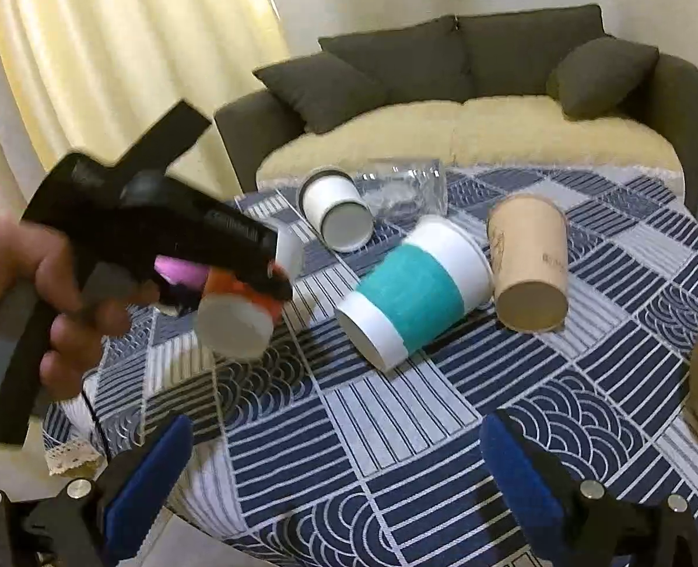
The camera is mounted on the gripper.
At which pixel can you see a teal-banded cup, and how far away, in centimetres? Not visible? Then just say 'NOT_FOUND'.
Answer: (414,296), 21.0 cm
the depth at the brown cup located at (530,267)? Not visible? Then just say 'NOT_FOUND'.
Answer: 20.4 cm.
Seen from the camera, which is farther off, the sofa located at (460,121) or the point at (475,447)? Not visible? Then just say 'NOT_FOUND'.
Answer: The sofa located at (460,121).
